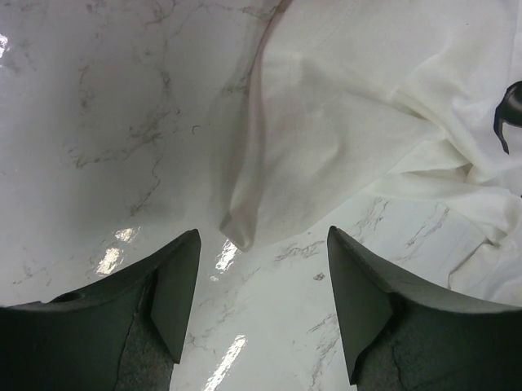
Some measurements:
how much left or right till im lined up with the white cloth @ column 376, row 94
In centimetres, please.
6.9 cm to the right.
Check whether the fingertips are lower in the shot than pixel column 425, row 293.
No.
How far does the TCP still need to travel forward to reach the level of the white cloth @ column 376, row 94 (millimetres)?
89 mm.
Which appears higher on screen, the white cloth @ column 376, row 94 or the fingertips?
The white cloth @ column 376, row 94.
